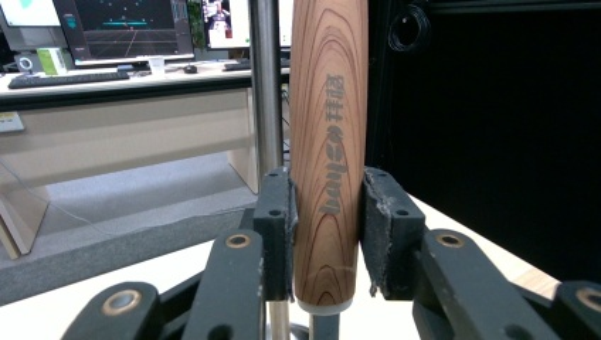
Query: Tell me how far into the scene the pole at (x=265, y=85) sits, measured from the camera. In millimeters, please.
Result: approximately 189 millimetres
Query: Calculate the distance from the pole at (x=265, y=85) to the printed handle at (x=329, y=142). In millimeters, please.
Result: approximately 111 millimetres
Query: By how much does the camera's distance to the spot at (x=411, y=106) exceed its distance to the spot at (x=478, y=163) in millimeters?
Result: approximately 235 millimetres
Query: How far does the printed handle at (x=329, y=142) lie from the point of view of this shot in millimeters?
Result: approximately 91 millimetres
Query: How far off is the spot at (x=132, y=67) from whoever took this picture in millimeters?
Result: approximately 1718 millimetres
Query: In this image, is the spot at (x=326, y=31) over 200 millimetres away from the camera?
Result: no
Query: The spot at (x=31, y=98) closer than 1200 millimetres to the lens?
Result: yes
